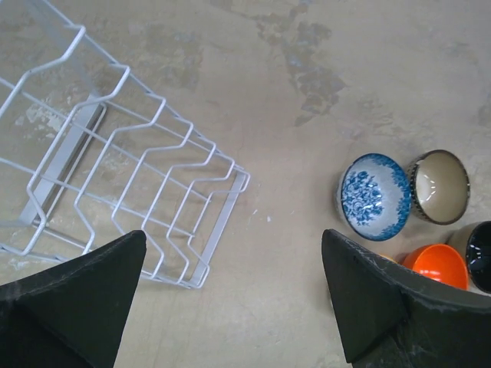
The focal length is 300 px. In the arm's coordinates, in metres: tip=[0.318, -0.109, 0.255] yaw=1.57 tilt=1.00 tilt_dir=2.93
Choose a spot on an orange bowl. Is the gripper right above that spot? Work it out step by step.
Orange bowl: pixel (439, 262)
Where the gripper would land: (181, 230)
Offset right in the image ≈ 0.390 m
Offset up in the image ≈ -0.051 m
Image right, in the arm's axes = (cos(yaw), sin(yaw)) = (cos(1.57), sin(1.57)) = (0.001, 1.000)
Image up, in the arm's axes = (-sin(yaw), cos(yaw)) = (-1.000, 0.001)
Move = offset right · image right + offset up · image up = 0.390 · (0.001, 1.000) + (-0.051) · (-1.000, 0.001) = (0.051, 0.390) m
New position = tip + move = (0.318, -0.109) + (0.051, 0.390) = (0.369, 0.281) m
Length of the move = √(0.051² + 0.390²) = 0.393 m
Lined up (within 0.02 m)? 0.393 ≥ 0.02, so no
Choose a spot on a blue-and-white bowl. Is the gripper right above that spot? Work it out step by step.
Blue-and-white bowl: pixel (374, 189)
Where the gripper would land: (181, 230)
Offset right in the image ≈ 0.282 m
Offset up in the image ≈ 0.060 m
Image right, in the arm's axes = (cos(yaw), sin(yaw)) = (cos(1.57), sin(1.57)) = (0.001, 1.000)
Image up, in the arm's axes = (-sin(yaw), cos(yaw)) = (-1.000, 0.001)
Move = offset right · image right + offset up · image up = 0.282 · (0.001, 1.000) + 0.060 · (-1.000, 0.001) = (-0.060, 0.282) m
New position = tip + move = (0.318, -0.109) + (-0.060, 0.282) = (0.258, 0.173) m
Length of the move = √((-0.060)² + 0.282²) = 0.288 m
Lined up (within 0.02 m)? 0.288 ≥ 0.02, so no
